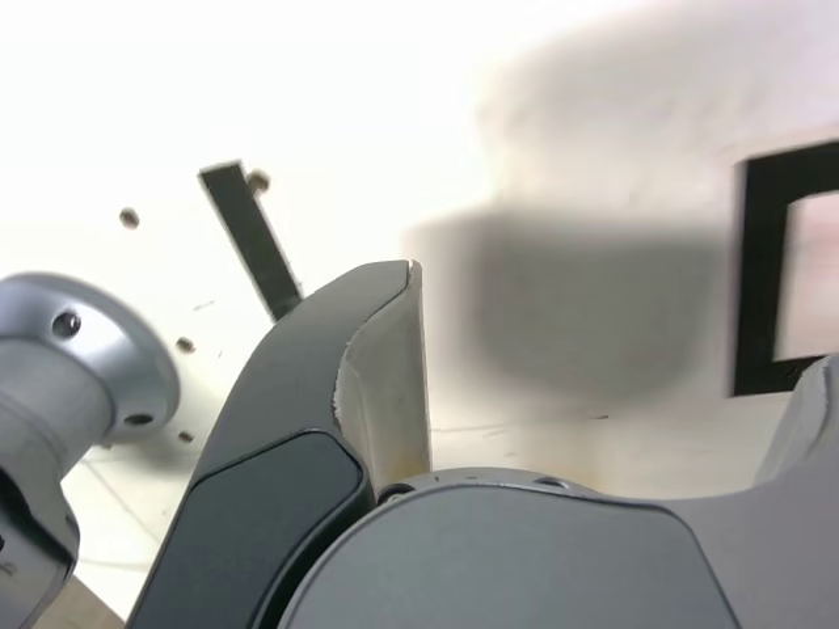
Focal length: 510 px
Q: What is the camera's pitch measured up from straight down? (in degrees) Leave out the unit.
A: 34
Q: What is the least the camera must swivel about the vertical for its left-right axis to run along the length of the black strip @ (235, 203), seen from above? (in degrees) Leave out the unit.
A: 73
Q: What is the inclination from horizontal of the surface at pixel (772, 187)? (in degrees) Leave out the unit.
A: 0
